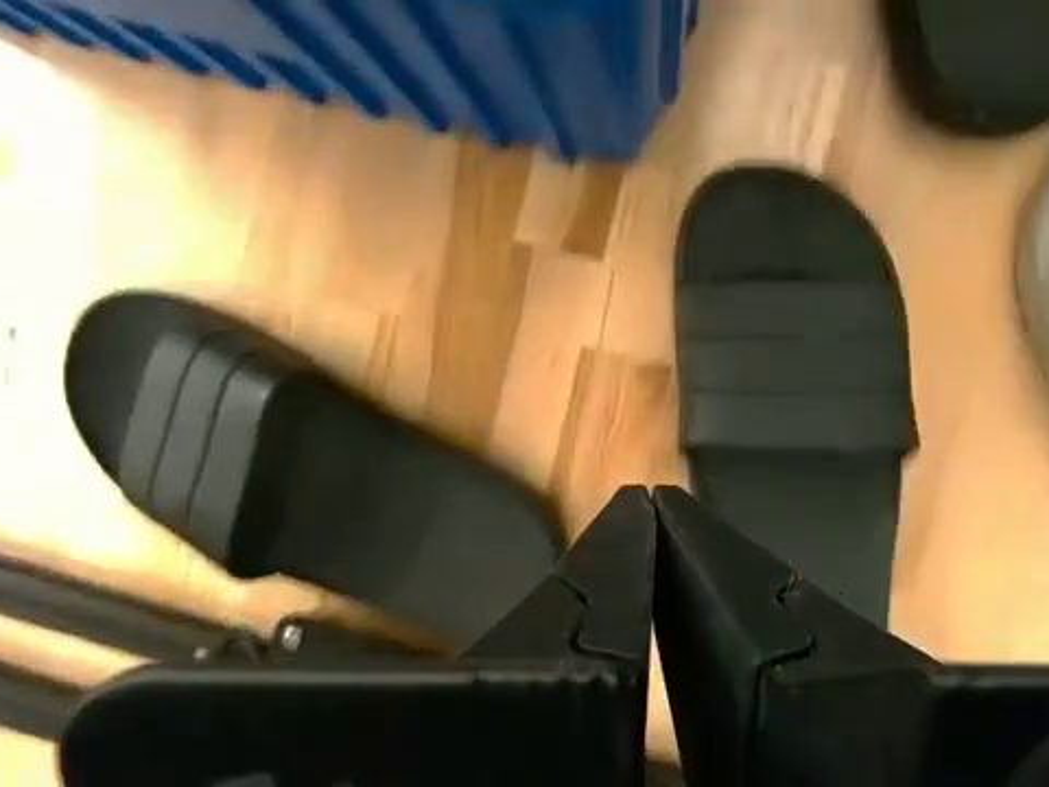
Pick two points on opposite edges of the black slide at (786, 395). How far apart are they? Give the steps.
Physical span ≈ 9.3 cm
Edges: (682, 402), (909, 389)
Apparent span = √((909 - 682)² + (402 - 389)²) = 227 px
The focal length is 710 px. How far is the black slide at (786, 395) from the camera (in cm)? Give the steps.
Depth = focal length · physical span / apparent span = 710 · 9.3 / 227 = 29.1 cm
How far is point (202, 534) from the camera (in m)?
0.296
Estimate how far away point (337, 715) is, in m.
0.035
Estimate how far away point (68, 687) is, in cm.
36.4
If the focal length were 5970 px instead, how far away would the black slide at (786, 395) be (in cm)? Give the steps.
Depth = focal length · physical span / apparent span = 5970 · 9.3 / 227 = 244.6 cm
